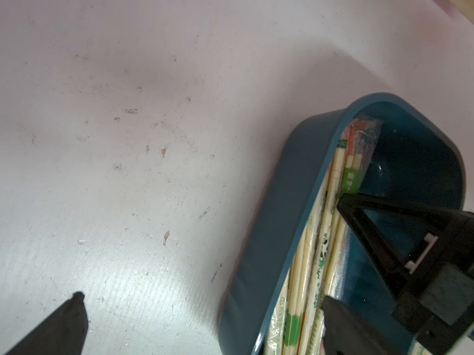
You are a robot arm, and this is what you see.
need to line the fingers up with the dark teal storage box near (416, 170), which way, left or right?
right
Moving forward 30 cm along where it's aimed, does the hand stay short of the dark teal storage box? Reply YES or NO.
NO
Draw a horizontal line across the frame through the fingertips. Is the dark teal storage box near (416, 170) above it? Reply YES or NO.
YES
